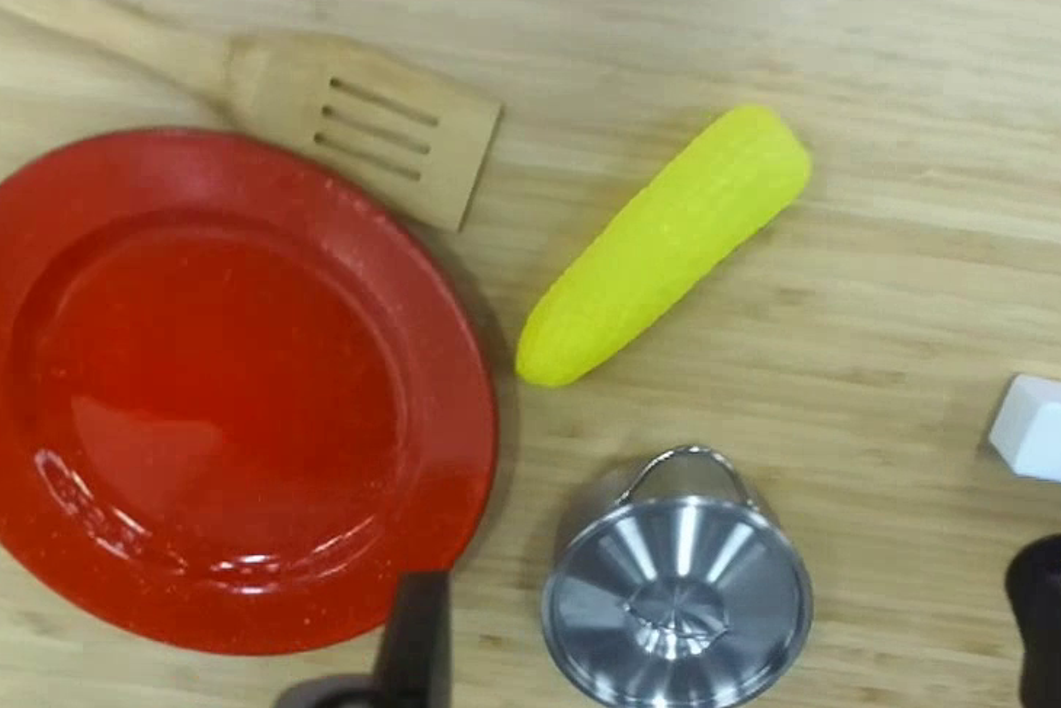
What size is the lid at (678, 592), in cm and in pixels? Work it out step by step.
Actual size ≈ 12.2 cm
Opposite edges: (565, 678), (772, 522)
Apparent size = √((772 - 565)² + (678 - 522)²) = 259 px
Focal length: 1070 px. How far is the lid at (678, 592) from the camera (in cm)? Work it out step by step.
Depth = focal length · actual size / apparent size = 1070 · 12.2 / 259 = 50.4 cm
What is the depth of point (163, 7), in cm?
42.3
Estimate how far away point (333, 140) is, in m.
0.440
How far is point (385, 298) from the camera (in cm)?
46.0
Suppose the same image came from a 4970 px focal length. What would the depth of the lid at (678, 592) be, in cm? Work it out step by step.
Depth = focal length · actual size / apparent size = 4970 · 12.2 / 259 = 234.1 cm
